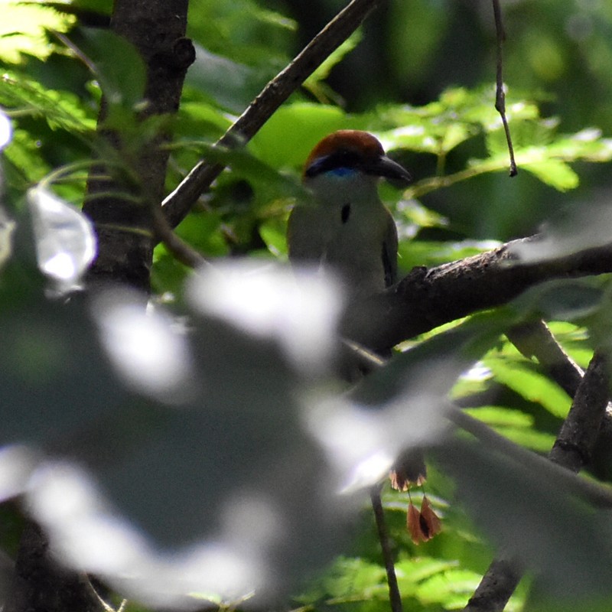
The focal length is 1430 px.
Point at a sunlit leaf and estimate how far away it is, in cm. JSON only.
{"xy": [530, 385], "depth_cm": 81.0}
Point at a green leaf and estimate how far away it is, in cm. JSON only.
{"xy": [295, 133], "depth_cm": 97.4}
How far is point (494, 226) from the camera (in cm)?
113.0
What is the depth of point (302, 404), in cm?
41.4
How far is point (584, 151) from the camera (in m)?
0.949
